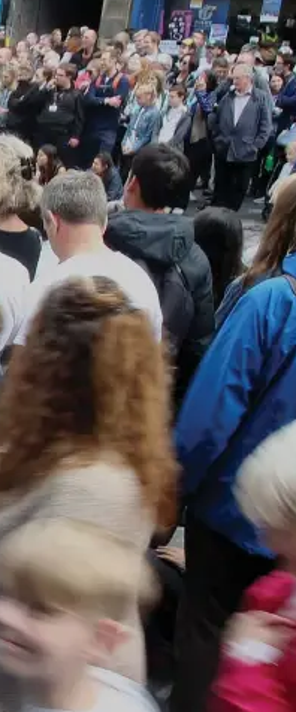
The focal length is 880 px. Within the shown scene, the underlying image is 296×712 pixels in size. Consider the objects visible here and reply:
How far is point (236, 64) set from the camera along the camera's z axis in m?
9.36

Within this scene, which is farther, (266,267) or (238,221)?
(238,221)

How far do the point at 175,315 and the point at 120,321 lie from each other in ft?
4.80

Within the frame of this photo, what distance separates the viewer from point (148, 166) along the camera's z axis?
3030 mm

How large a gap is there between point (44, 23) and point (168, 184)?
60.2 feet

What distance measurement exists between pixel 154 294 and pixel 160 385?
40.9 inches

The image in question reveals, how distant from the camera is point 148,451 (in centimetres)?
165

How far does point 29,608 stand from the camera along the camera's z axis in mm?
1082

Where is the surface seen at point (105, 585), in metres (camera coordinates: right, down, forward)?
(-0.05, 0.29, 1.09)

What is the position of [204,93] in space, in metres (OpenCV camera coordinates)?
(0.63, -2.95, 10.09)

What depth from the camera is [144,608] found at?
84.9 inches

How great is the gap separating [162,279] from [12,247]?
25.9 inches

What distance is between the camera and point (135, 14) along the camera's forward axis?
17873mm

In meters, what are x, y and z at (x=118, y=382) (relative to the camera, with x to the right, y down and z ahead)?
(-0.05, 0.05, 1.63)

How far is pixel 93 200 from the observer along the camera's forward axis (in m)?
2.61

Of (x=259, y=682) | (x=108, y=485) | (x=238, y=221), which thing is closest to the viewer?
(x=259, y=682)

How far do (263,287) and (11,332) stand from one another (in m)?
0.91

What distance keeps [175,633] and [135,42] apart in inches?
454

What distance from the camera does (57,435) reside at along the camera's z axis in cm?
161

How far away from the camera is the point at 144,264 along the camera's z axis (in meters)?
3.05

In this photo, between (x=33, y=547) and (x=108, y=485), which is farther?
(x=108, y=485)

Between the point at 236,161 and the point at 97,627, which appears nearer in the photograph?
the point at 97,627

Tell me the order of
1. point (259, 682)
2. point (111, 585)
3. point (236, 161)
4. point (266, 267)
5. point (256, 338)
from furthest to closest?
point (236, 161)
point (266, 267)
point (256, 338)
point (259, 682)
point (111, 585)
